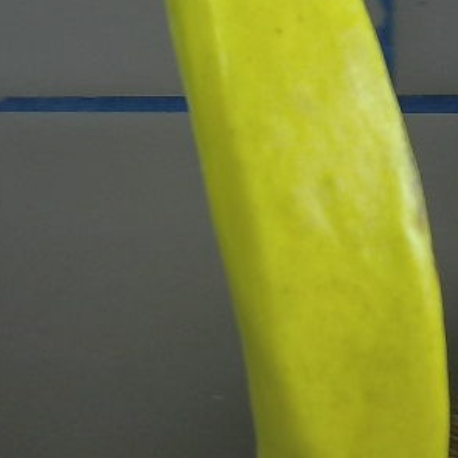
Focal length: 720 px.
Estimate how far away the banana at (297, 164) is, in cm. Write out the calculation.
Physical size ~ 3.6 cm
Opposite edges: (205, 182), (408, 144)
Size in the image = sqrt((408 - 205)**2 + (182 - 144)**2) = 207 px
Depth = focal length * physical size / size in the image = 720 * 3.6 / 207 = 12.5 cm
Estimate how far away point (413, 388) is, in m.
0.118
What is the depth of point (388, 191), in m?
0.121
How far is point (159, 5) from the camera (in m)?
0.458
